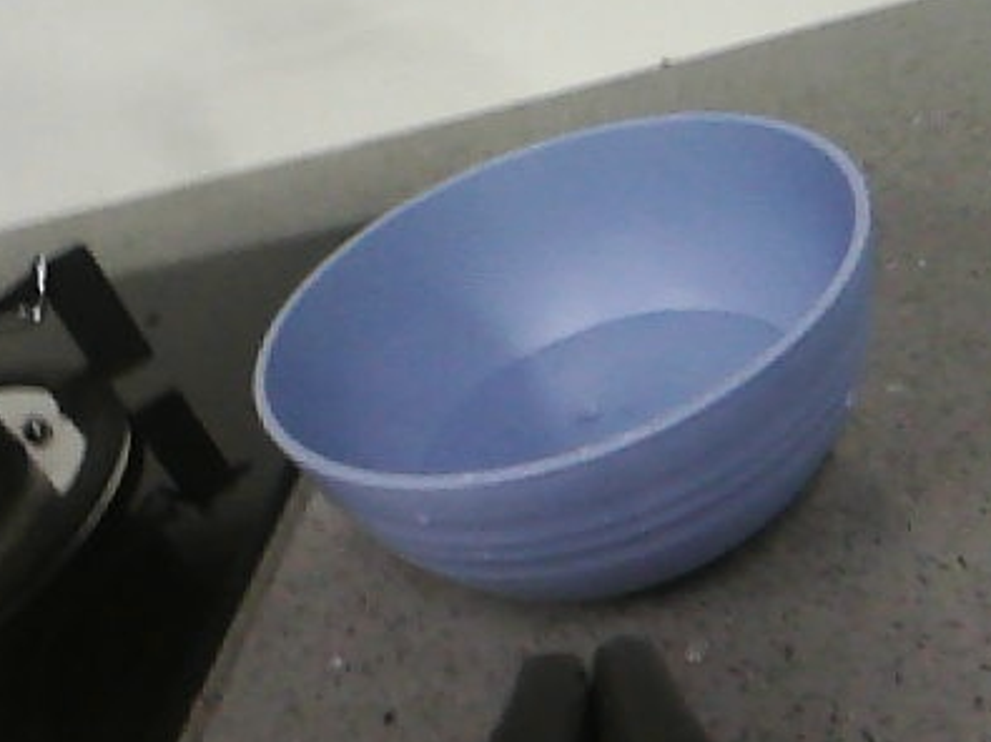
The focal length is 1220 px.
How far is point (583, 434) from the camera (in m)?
0.338
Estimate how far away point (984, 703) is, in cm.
24.5
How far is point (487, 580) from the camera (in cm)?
26.0
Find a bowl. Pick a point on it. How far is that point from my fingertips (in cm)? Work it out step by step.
Where the fingertips would meet: pixel (601, 738), depth ≈ 11.7 cm
Bowl: pixel (575, 367), depth ≈ 35.0 cm
Ahead = object depth - fingertip depth = 35.0 - 11.7 = 23.3 cm
Right of the fingertips ≈ -0.6 cm
Down from the fingertips ≈ -4.3 cm
Total distance = sqrt(ahead^2 + right^2 + down^2) = sqrt(23.3^2 + (-0.6)^2 + (-4.3)^2) = 23.7 cm
